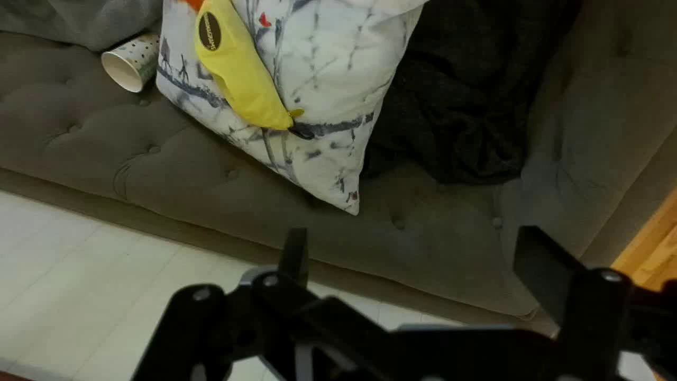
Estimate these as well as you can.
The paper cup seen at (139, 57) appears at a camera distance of 74.7 centimetres.
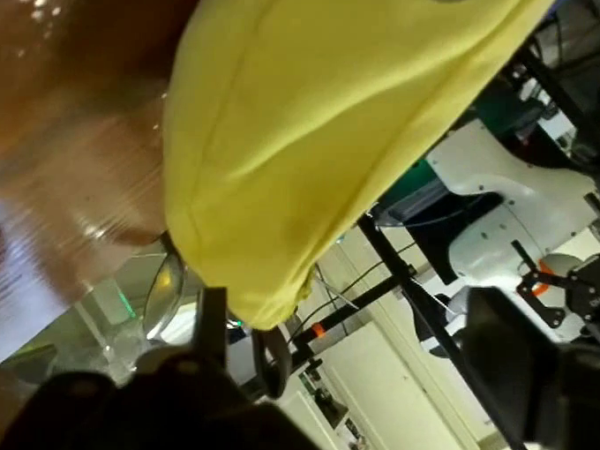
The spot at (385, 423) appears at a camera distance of 421.6 centimetres.
